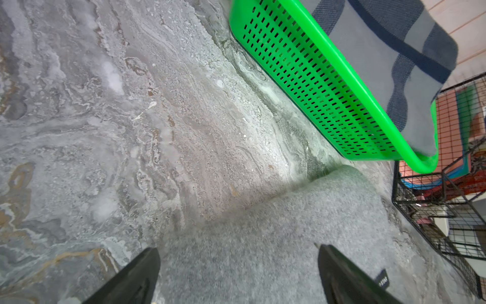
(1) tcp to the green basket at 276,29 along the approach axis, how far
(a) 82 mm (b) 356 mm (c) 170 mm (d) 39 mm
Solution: c
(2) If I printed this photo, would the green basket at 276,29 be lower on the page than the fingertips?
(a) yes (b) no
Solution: b
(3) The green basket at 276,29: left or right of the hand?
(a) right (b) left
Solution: a
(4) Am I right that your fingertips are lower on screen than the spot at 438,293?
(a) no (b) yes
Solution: a
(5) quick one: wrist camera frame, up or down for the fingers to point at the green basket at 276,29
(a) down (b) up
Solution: b
